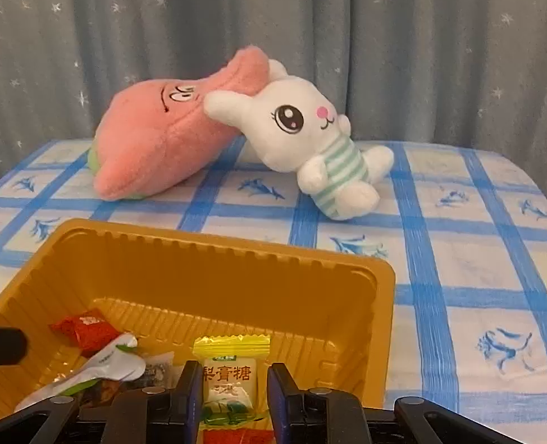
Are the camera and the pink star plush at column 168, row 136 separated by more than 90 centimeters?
No.
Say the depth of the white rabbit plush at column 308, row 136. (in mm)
Its depth is about 388 millimeters.
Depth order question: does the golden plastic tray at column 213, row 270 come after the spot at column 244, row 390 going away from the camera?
Yes.
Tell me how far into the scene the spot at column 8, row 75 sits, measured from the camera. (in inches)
That's 25.8 inches.
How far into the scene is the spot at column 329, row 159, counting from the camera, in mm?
Looks like 401 millimeters.
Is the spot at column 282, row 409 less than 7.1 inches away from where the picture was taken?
Yes.
